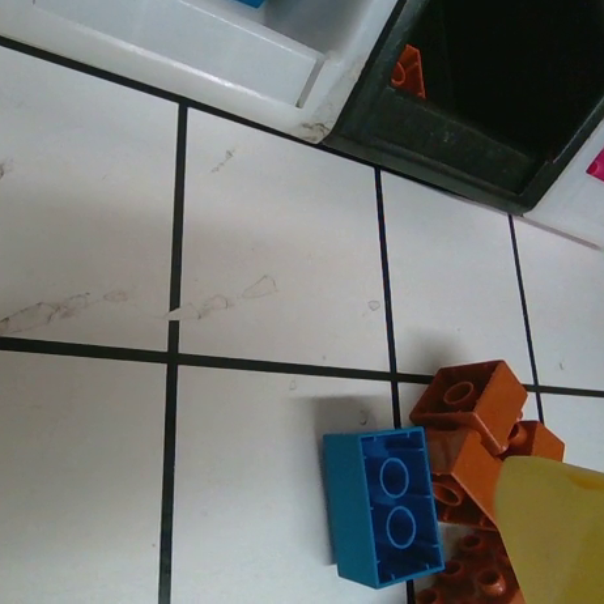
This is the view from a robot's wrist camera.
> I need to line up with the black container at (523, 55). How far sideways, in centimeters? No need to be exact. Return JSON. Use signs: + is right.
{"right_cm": 14}
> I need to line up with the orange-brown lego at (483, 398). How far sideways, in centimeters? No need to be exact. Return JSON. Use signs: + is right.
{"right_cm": 9}
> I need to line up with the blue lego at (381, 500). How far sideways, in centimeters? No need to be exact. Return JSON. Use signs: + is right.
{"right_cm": 5}
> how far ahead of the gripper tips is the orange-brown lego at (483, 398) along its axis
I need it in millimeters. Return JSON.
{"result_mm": 88}
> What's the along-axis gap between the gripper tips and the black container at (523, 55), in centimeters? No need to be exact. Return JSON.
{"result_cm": 21}
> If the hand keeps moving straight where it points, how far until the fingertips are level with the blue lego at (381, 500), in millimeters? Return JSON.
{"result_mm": 57}
